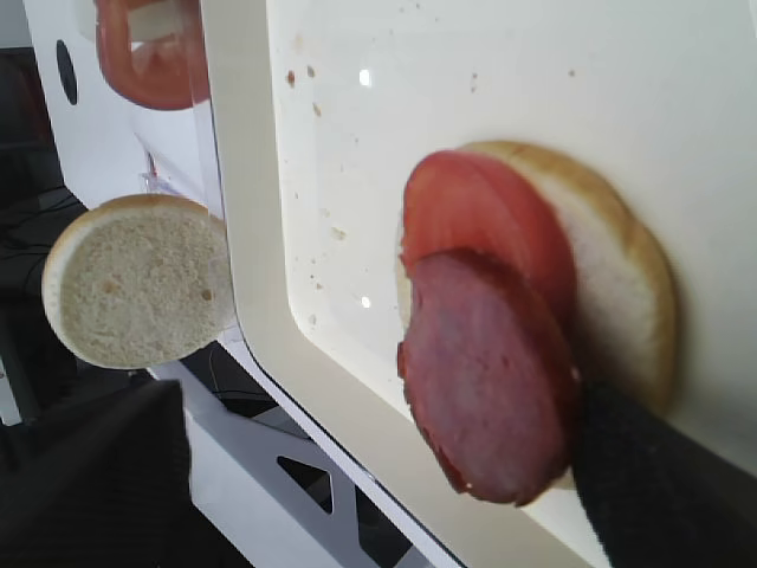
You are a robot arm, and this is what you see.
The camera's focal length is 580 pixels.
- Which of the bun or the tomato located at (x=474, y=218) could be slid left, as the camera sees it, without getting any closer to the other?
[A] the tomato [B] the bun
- [A] the tomato
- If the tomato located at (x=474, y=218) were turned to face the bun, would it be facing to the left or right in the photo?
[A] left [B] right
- [B] right
